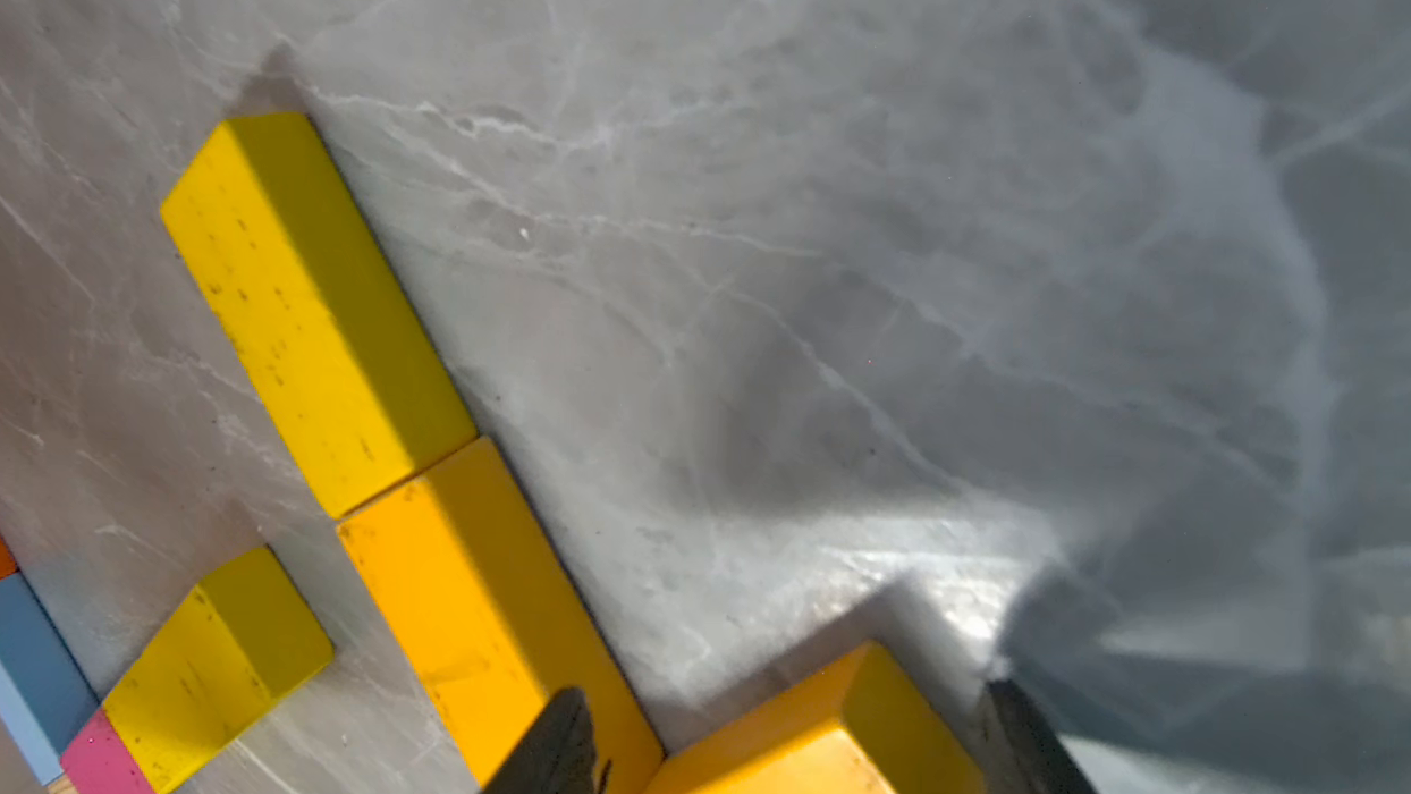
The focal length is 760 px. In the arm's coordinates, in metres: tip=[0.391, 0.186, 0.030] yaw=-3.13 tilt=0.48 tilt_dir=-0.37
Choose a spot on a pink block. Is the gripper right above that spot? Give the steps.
Pink block: pixel (106, 777)
Going straight down, the gripper lands at: (817, 692)
Gap right in the image ≈ -0.222 m
Gap up in the image ≈ -0.112 m
Image right, in the arm's axes = (cos(yaw), sin(yaw)) = (cos(-3.13), sin(-3.13)) = (-1.000, -0.012)
Image up, in the arm's axes = (-sin(yaw), cos(yaw)) = (0.012, -1.000)
Move = gap right · image right + gap up · image up = -0.222 · (-1.000, -0.012) + (-0.112) · (0.012, -1.000) = (0.221, 0.115) m
Goal = tip + move = (0.391, 0.186) + (0.221, 0.115) = (0.612, 0.301) m
Length of the move = √(0.221² + 0.115²) = 0.249 m
Lined up (within 0.02 m)? 0.249 ≥ 0.02, so no
